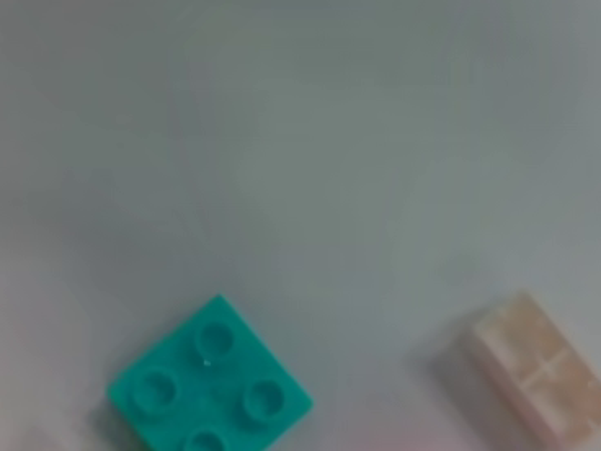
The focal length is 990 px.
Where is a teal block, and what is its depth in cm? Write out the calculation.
Location: (208, 397)
Edge pixels: (151, 449), (267, 350)
Size in the image = sqrt((267 - 151)^2 + (449 - 350)^2) = 153 px
Actual size: about 3.0 cm
Distance from the camera = focal length * actual size / size in the image = 990 * 3.0 / 153 = 19.4 cm
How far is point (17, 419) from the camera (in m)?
0.207
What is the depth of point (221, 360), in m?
0.203
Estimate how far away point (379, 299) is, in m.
0.221
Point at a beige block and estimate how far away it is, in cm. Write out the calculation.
Location: (556, 392)
Edge pixels: (509, 398), (572, 347)
Size in the image = sqrt((572 - 509)^2 + (398 - 347)^2) = 81 px
Actual size: about 1.7 cm
Distance from the camera = focal length * actual size / size in the image = 990 * 1.7 / 81 = 20.8 cm
